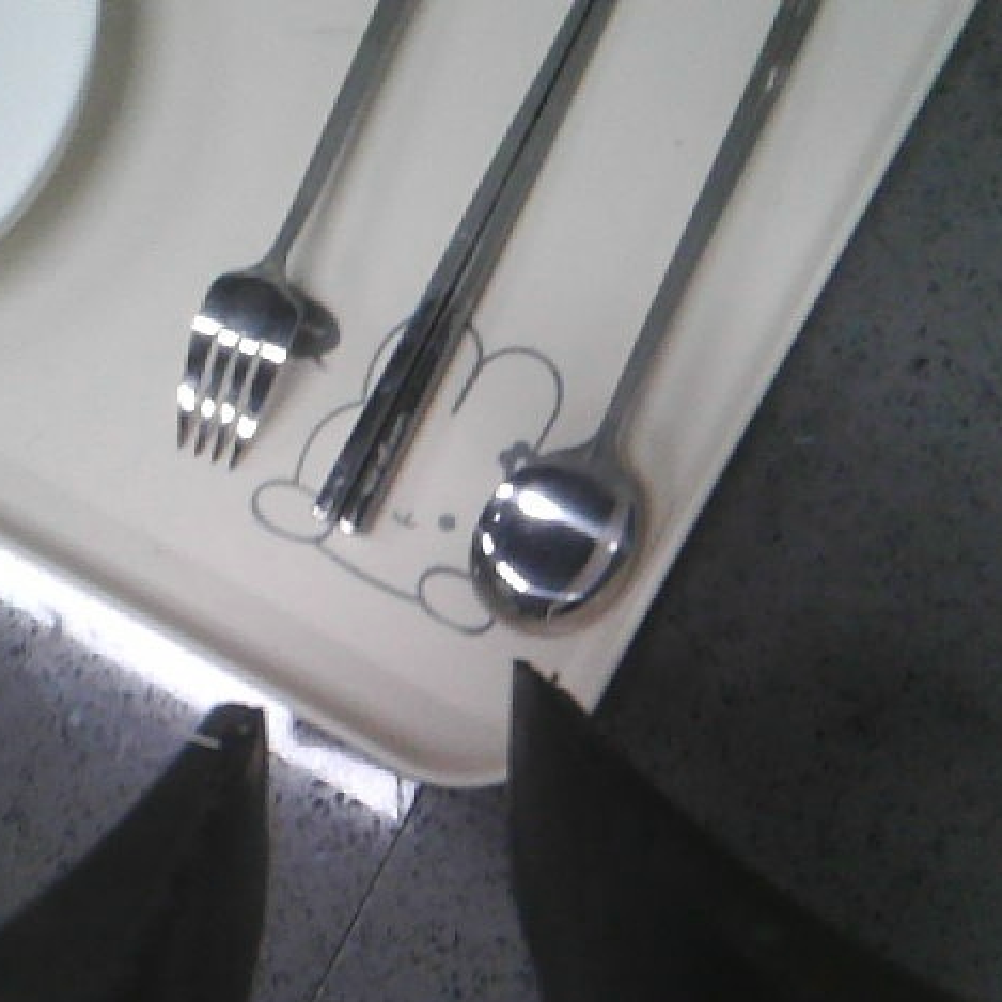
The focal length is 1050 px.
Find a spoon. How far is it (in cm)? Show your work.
Position in the image: (562, 524)
Edge pixels: (514, 625), (787, 78)
Size in pixels = √((787 - 514)² + (625 - 78)²) = 611 px
Actual size ≈ 15.2 cm
Distance = focal length × actual size / size in pixels = 1050 × 15.2 / 611 = 26.1 cm
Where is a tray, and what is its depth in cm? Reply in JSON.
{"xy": [7, 400], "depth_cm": 27.4}
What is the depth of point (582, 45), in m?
0.27
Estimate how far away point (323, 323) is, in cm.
26.9
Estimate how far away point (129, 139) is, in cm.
27.9
